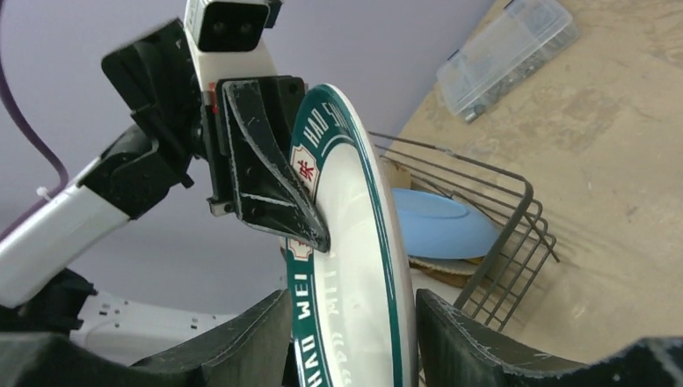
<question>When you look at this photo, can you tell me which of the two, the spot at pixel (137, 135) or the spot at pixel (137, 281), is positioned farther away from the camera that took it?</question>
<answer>spot at pixel (137, 281)</answer>
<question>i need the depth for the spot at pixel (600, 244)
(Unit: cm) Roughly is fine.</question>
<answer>36</answer>
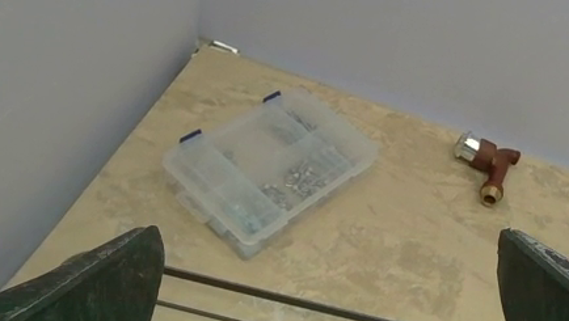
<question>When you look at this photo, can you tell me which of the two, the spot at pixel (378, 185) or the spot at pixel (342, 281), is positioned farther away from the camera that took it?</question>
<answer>spot at pixel (378, 185)</answer>
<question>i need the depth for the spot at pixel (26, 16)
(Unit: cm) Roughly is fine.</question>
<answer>46</answer>
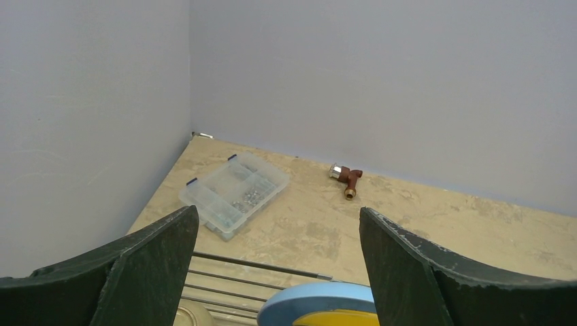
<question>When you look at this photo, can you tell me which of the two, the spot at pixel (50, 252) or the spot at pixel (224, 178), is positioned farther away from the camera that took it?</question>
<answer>spot at pixel (224, 178)</answer>
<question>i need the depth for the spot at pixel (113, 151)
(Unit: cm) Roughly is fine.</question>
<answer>48</answer>
